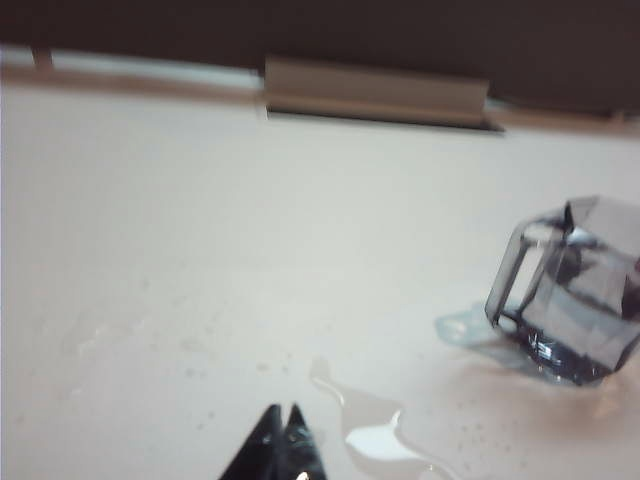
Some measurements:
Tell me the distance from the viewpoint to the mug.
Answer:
0.270 metres
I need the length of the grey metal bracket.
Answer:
0.375 metres
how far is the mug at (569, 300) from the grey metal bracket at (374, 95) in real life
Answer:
0.539 metres
